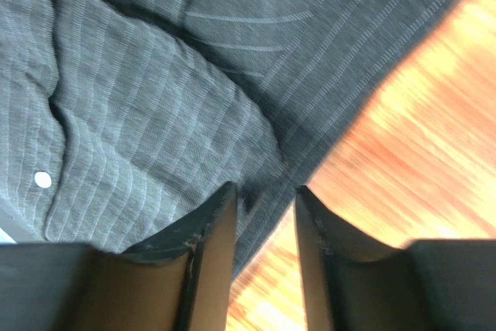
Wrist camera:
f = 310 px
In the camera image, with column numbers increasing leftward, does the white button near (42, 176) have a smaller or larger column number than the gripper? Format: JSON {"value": "larger"}
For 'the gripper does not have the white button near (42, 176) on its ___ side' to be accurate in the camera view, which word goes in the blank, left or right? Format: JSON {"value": "right"}
